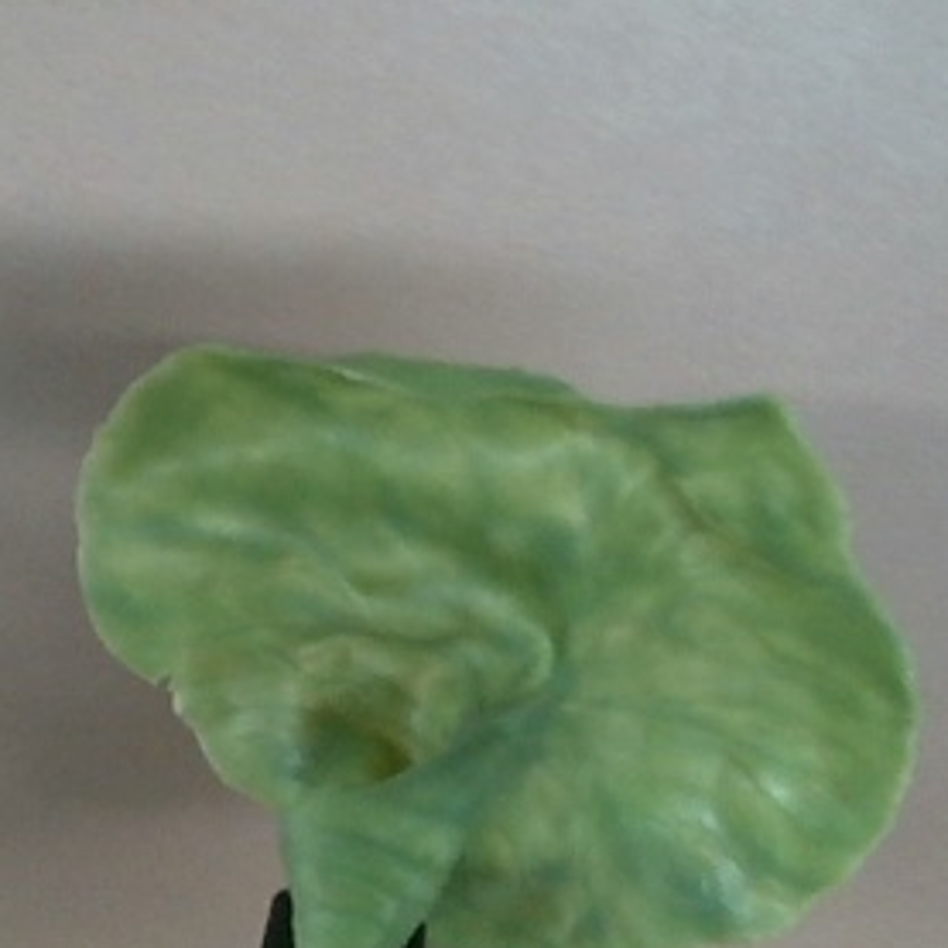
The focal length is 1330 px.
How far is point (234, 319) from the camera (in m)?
0.238
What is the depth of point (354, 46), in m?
0.227
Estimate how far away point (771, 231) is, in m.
0.233
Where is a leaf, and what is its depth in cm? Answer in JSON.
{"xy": [515, 675], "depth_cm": 14.9}
